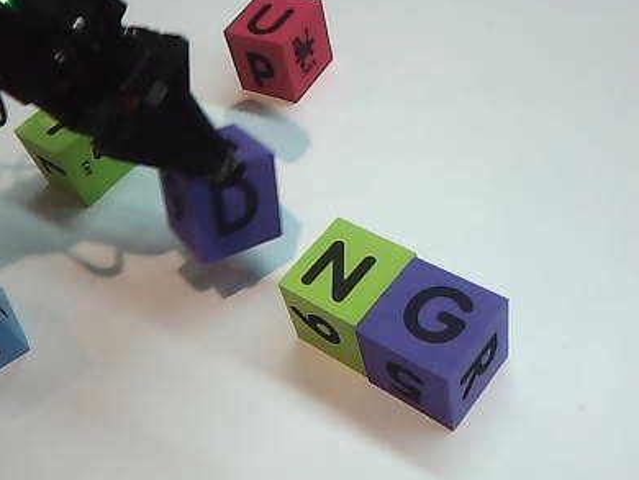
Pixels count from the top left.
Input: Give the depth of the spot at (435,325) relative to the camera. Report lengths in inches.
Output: 13.3 in
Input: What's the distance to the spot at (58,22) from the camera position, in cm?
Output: 31.4 cm
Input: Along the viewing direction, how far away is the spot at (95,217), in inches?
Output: 19.8 in
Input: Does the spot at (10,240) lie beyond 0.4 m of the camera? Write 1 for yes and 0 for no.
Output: 1
